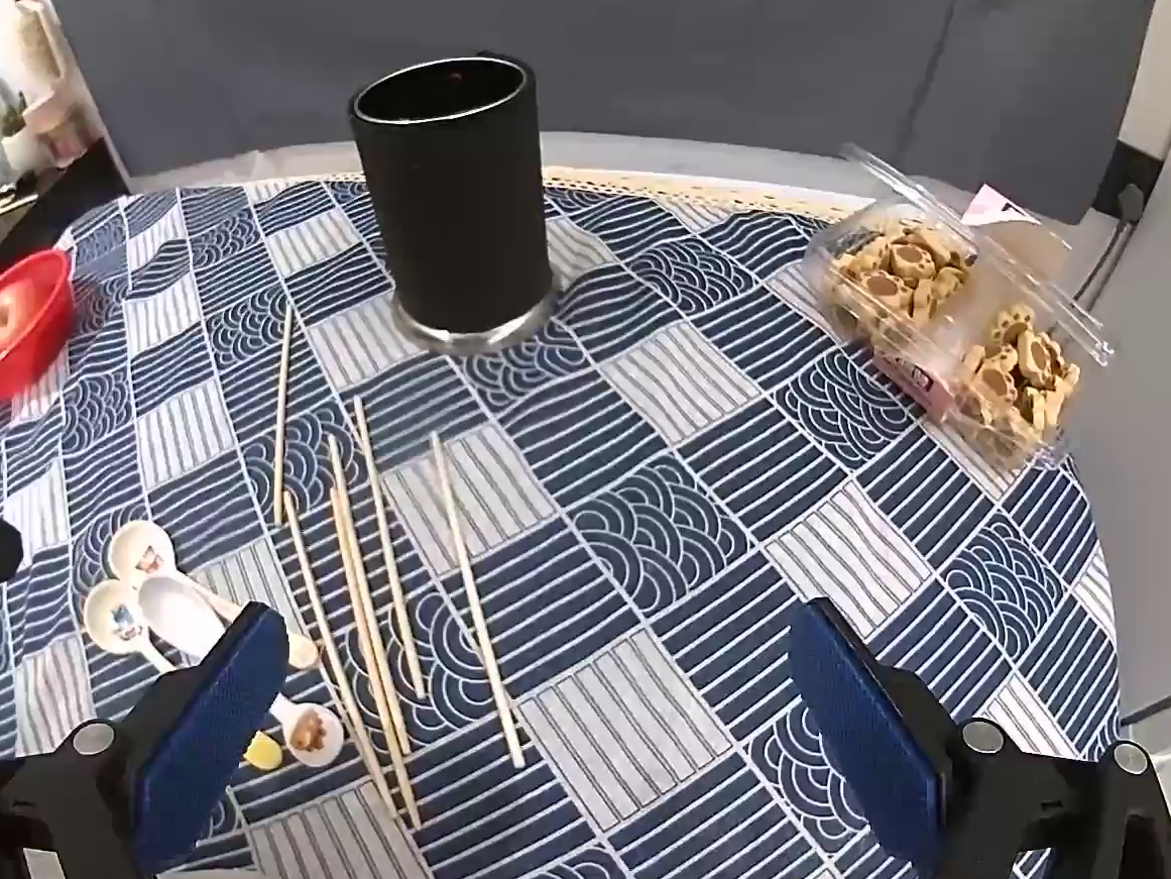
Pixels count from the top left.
For my lab report, what is the width of the black cylindrical utensil holder? I need it in meters. Return JSON.
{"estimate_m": 0.097}
I need to know which of the blue-and-white cloth and the red basket is farther from the camera. Return JSON.
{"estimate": "red basket"}
Estimate how far from the lens the black cylindrical utensil holder is. I need it in meters. Return JSON.
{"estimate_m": 0.283}
